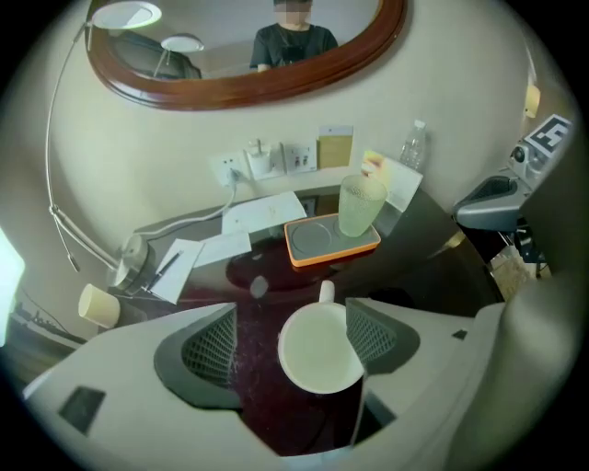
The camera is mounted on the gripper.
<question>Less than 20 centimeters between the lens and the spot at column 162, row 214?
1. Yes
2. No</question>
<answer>2</answer>
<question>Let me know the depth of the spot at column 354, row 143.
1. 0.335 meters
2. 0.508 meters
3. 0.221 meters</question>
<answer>1</answer>
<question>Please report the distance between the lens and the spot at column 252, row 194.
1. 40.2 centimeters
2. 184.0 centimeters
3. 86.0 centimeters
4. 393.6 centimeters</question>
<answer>1</answer>
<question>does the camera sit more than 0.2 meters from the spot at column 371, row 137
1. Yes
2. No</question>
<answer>1</answer>
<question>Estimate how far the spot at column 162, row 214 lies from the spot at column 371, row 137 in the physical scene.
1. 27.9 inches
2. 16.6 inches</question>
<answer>1</answer>
